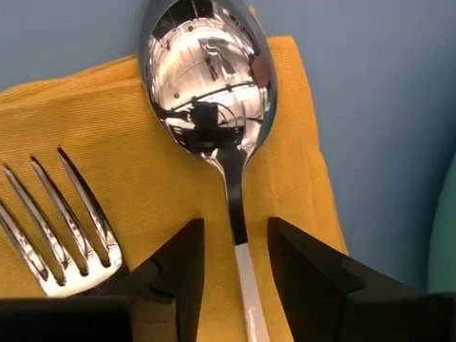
Prompt: Per the end effector's camera, does it need to go up or down to point at the spoon @ (206,77)?
Response: up

Prompt: Hey, is the orange napkin @ (10,142) within 17 cm of your fingertips right now? Return a boolean.
Response: true

Prompt: On which side, left or right, of the fingers is the fork @ (92,275)?
Response: left

Prompt: Which direction and how far sideways to align the fingertips with the spoon @ (206,77), in cm?
Response: left 0.9

Prompt: I'd like the distance from the camera to the fork @ (92,275). (Unit: cm) Leave out the unit.
Response: 9.5

Prompt: How far do you have to raise or lower the gripper, in its own frame, to point straight at the fork @ (92,275), in cm?
Response: down 0.7

